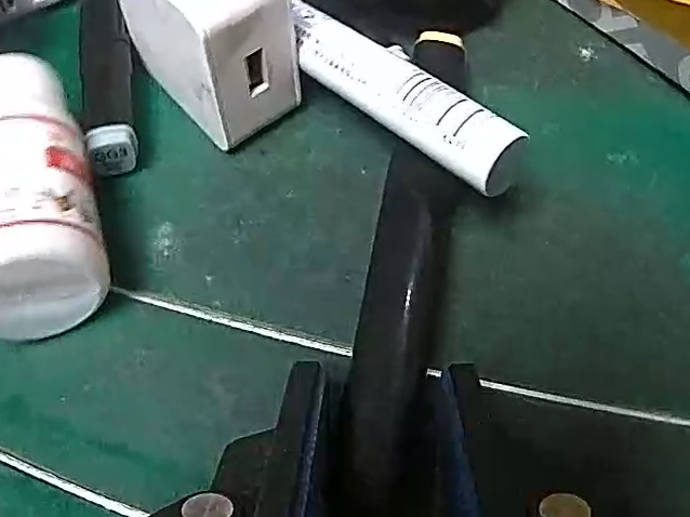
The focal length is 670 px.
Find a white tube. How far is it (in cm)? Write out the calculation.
Pixel: (410, 93)
Edges: (381, 126), (420, 67)
Apparent size = sqrt((420 - 381)^2 + (126 - 67)^2) = 71 px
Real size: about 1.5 cm
Depth = focal length * real size / apparent size = 670 * 1.5 / 71 = 14.2 cm
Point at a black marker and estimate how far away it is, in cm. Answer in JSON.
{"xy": [102, 28], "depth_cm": 16.8}
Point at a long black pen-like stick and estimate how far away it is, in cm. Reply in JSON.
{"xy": [405, 266], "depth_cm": 13.6}
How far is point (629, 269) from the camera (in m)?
0.148
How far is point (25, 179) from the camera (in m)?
0.117
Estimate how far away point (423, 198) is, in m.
0.145
